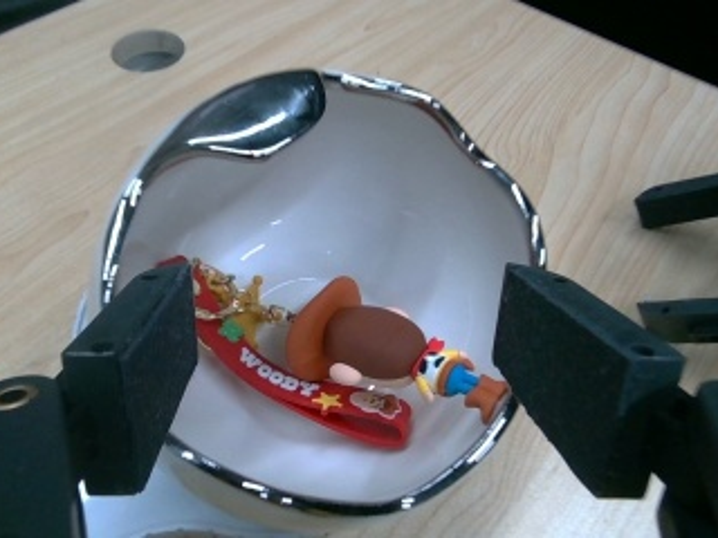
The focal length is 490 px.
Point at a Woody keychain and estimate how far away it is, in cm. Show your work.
Location: (357, 350)
Endpoints: (299, 410), (363, 304)
Size in pixels = √((363 − 299)² + (410 − 304)²) = 124 px
Real size ≈ 4.3 cm
Depth = focal length × real size / size in pixels = 490 × 4.3 / 124 = 17.0 cm
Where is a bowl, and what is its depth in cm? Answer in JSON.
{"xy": [319, 178], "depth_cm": 19.1}
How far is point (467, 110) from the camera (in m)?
0.31
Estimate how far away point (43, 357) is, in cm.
21.1
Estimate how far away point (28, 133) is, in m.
0.29
